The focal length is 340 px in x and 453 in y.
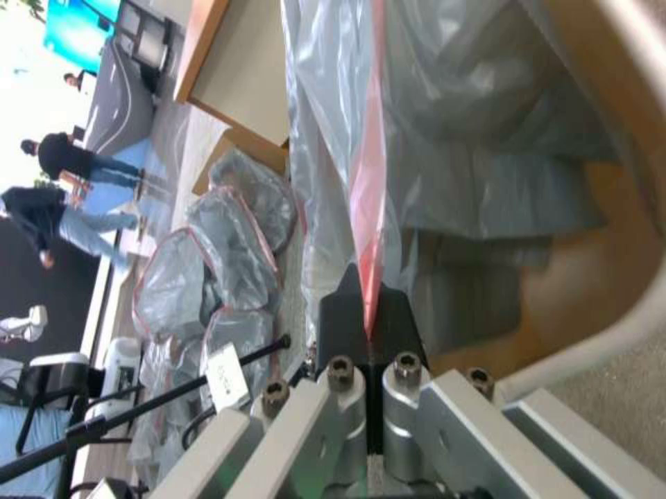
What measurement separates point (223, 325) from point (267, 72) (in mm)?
600

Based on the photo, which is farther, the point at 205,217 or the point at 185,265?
the point at 185,265

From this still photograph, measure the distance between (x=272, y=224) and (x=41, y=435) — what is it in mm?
1833

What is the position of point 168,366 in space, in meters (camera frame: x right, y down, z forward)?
(-0.515, 0.275, 1.044)

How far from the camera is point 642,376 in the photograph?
0.372 meters

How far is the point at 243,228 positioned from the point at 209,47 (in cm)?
57.0

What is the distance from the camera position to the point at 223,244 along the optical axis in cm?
94.1

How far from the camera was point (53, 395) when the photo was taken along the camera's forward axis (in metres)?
1.887

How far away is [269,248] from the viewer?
971mm

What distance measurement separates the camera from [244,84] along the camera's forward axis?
0.448 metres

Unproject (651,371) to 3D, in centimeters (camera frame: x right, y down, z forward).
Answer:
(34.8, 10.1, 36.8)

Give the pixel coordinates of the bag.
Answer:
(472, 138)

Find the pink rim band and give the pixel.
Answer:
(368, 208)

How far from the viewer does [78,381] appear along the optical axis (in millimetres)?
1957

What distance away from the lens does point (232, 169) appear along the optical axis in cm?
105.2

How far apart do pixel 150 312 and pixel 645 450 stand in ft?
3.984

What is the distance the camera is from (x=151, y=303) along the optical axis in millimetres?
1128
